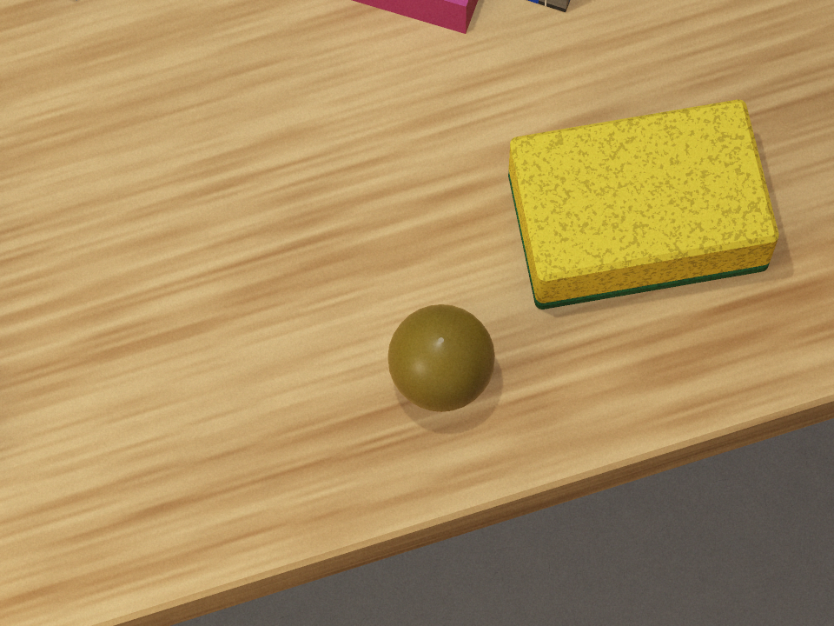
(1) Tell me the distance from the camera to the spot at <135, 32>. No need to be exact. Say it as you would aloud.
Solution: Thirty-six inches
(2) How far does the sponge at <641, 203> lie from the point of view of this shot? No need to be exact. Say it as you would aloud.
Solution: Thirty-three inches
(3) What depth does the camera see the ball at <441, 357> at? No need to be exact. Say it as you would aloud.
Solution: Thirty-two inches
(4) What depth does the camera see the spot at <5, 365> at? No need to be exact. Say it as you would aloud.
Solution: Thirty-four inches
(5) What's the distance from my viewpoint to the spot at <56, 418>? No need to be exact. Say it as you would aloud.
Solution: Thirty-four inches
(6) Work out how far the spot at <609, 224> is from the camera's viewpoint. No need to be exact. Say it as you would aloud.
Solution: Thirty-three inches
